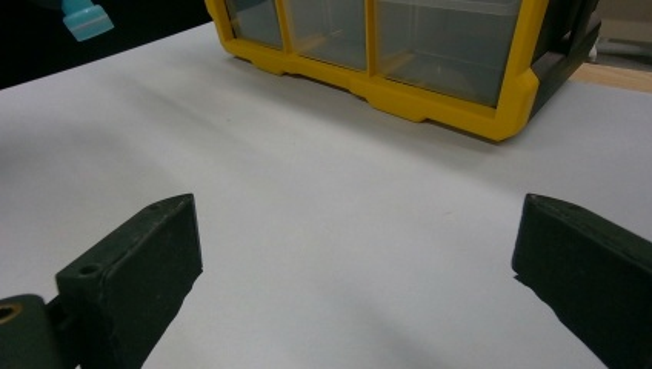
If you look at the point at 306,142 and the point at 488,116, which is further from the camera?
the point at 306,142

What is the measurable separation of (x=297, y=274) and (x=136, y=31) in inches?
30.24

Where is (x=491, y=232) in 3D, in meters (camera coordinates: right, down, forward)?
(0.093, 0.027, 0.187)

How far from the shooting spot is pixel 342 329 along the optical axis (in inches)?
6.11

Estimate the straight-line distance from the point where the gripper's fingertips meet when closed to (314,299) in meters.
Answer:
0.078

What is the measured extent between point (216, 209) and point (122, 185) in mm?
95

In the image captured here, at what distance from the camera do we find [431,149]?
0.827 ft

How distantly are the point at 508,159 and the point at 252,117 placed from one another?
223mm

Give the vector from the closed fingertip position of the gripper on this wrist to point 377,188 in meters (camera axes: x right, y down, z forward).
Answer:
(0.026, -0.004, 0.114)

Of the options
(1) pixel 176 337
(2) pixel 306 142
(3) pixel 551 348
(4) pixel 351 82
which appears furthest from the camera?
(4) pixel 351 82

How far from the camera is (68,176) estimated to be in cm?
28.5

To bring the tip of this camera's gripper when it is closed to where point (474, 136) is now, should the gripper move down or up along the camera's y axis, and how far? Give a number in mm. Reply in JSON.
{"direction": "up", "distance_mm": 44}

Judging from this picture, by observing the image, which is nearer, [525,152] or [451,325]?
[451,325]

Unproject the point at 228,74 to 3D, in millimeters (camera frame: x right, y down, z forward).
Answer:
(-122, -138, 419)

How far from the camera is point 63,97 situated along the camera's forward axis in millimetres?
428

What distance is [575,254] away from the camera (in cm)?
7.0

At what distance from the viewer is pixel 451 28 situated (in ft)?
0.763

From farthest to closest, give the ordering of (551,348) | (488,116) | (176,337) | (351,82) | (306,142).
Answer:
1. (351,82)
2. (306,142)
3. (488,116)
4. (176,337)
5. (551,348)

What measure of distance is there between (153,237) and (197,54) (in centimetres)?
50.1

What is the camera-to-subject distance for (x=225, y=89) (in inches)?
15.10

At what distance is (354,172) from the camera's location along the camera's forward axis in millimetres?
242

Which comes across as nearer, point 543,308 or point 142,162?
point 543,308

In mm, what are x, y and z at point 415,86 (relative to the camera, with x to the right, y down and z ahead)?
(75, -81, 278)

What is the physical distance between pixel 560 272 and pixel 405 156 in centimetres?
18.0

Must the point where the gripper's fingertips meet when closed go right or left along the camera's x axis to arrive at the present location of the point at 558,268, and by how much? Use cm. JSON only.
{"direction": "right", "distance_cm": 4.4}

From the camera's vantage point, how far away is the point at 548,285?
0.077 metres

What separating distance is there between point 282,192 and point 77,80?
0.433 metres
